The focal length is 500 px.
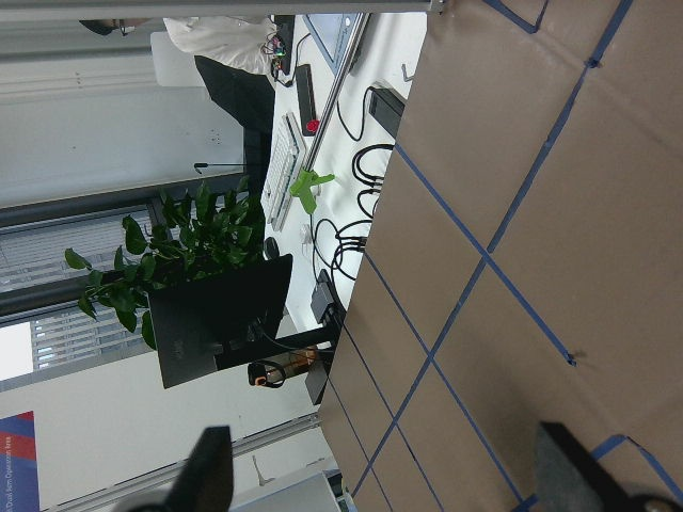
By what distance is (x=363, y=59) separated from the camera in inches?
36.31

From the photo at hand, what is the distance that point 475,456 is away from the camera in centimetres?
74.1

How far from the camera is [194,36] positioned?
1.444 meters

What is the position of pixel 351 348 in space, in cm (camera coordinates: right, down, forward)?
(1.7, 20.2, 108.7)

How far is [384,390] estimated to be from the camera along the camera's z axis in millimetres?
978

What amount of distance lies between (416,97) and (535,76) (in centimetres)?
20.7

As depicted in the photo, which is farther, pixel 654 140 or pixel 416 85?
pixel 416 85

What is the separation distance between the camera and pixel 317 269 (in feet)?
4.530

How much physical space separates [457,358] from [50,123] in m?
3.529

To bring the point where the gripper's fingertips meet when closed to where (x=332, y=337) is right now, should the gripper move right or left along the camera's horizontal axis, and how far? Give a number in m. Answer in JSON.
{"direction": "left", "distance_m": 0.041}

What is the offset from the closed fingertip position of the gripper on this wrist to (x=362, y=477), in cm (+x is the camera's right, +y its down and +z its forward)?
(3.3, 48.0, 104.5)

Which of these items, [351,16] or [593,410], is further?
[351,16]

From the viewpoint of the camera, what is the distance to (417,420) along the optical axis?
0.879 m

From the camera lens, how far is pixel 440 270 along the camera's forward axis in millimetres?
715

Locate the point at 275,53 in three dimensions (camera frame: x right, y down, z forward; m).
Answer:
(-0.172, -0.513, 1.257)

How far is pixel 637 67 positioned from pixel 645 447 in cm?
34.7

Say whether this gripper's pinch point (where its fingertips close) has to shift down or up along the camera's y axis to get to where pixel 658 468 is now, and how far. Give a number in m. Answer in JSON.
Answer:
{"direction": "down", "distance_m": 0.143}

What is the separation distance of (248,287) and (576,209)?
0.787 meters

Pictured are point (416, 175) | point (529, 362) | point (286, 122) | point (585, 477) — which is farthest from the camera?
point (286, 122)

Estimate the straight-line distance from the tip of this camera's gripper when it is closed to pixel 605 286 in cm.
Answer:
39.4

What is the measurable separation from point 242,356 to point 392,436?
0.437 m

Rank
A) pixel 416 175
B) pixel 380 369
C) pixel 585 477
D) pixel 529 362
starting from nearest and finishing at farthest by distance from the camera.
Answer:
pixel 585 477, pixel 529 362, pixel 416 175, pixel 380 369

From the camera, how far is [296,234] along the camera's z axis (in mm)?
1480

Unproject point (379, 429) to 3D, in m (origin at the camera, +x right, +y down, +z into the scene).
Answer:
(0.075, 0.367, 1.050)

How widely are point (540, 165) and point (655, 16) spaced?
166 millimetres

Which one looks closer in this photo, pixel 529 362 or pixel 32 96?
pixel 529 362

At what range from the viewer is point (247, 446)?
1.521m
